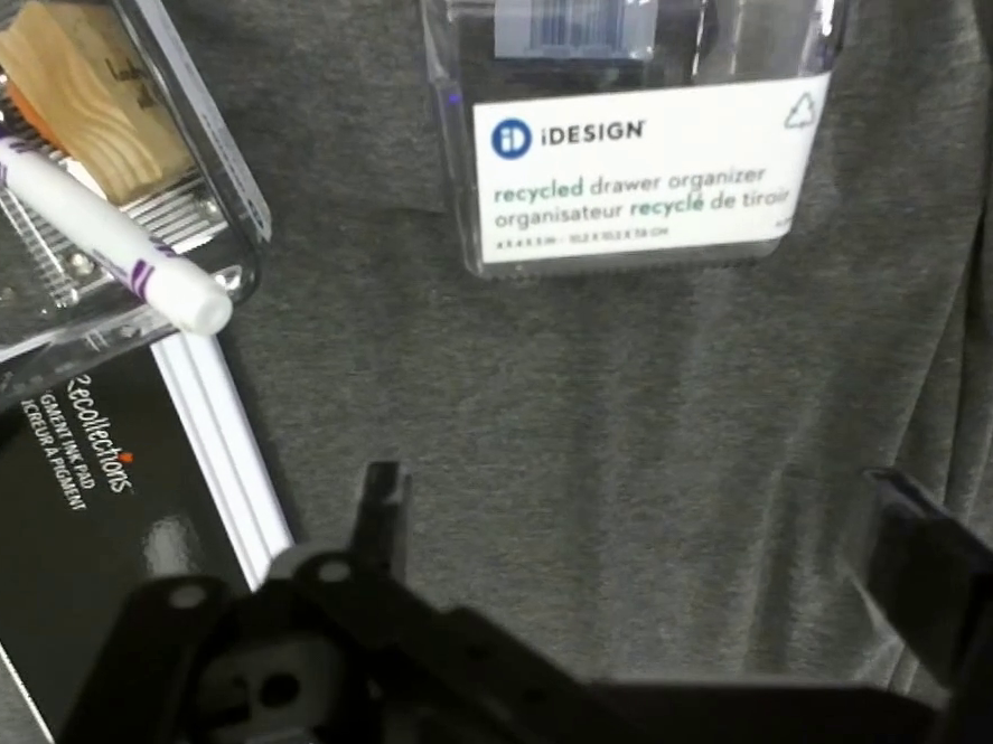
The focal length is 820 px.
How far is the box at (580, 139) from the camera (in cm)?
19.8
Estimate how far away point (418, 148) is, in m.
0.282
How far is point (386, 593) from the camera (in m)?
0.110
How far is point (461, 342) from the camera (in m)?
0.305
